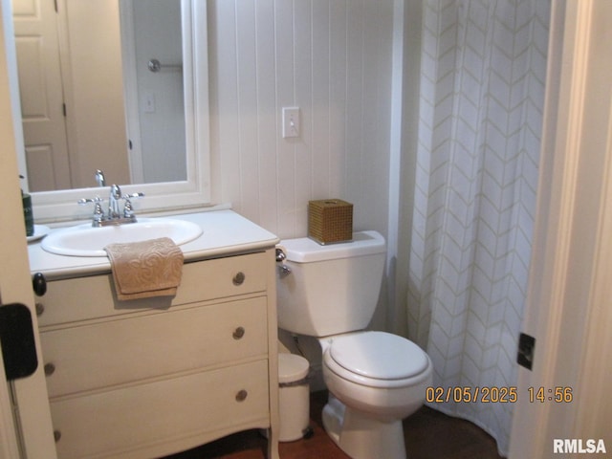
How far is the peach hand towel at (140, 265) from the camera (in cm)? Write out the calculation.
Edges: (107, 257), (183, 257)
Actual span ≈ 21.0 cm
Apparent span = 183 - 107 = 76 px
Focal length ≈ 560 px
Depth = focal length * actual span / apparent span = 560 * 21.0 / 76 = 154.7 cm
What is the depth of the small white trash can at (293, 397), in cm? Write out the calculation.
Edges: (293, 353), (293, 441)
Actual span ≈ 33.3 cm
Apparent span = 441 - 353 = 88 px
Depth = focal length * actual span / apparent span = 560 * 33.3 / 88 = 211.9 cm
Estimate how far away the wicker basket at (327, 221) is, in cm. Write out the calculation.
Edges: (330, 198), (330, 244)
Actual span ≈ 18.0 cm
Apparent span = 244 - 198 = 46 px
Depth = focal length * actual span / apparent span = 560 * 18.0 / 46 = 219.1 cm
